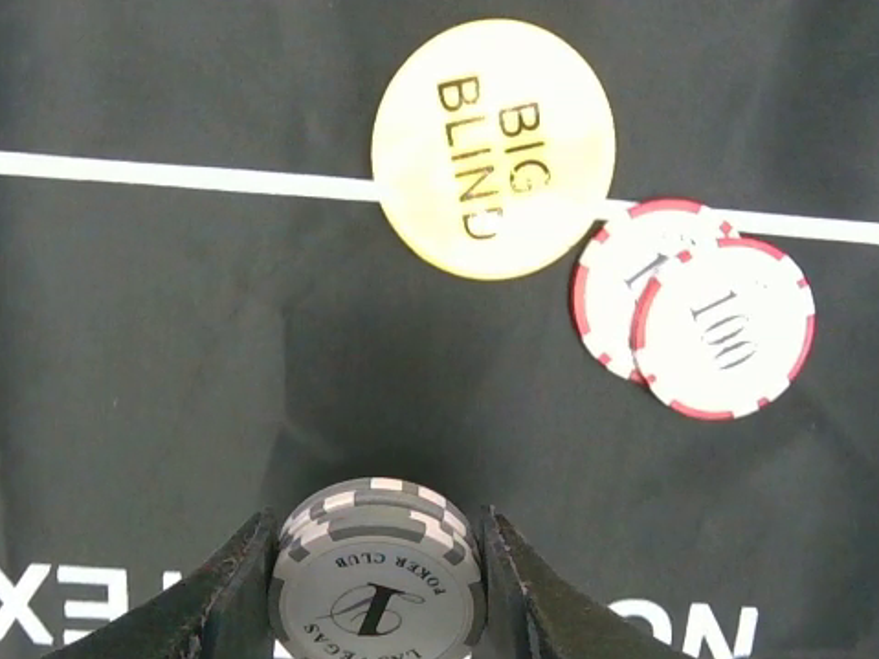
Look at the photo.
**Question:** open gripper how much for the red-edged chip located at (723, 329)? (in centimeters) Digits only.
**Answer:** 4

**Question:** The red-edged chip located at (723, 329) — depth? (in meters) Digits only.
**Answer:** 0.16

